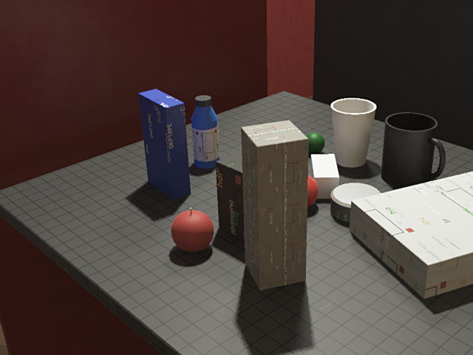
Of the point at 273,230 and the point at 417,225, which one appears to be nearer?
the point at 273,230

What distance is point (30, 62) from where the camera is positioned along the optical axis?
120.6 centimetres

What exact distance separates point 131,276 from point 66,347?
684mm

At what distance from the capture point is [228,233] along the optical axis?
1.010m

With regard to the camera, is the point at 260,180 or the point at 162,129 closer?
the point at 260,180

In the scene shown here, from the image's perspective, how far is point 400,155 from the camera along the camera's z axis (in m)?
1.102

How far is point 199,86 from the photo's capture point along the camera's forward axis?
1513 mm

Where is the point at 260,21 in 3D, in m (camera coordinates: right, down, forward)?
(0.060, -0.391, 1.579)

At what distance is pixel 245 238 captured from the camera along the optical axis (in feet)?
2.966

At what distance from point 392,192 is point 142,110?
0.453 meters

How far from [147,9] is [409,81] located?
621 mm

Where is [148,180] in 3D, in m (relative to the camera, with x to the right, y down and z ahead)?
(-0.164, 0.006, 1.180)

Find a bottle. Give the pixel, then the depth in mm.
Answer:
[205, 134], 1191 mm

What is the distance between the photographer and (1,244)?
1289 mm

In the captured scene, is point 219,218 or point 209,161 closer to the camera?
point 219,218

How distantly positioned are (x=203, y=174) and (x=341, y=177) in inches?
10.23

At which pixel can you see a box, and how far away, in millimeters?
[165,143], 1074 millimeters

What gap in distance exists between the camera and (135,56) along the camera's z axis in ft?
4.469

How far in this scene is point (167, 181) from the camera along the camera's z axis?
1114 mm
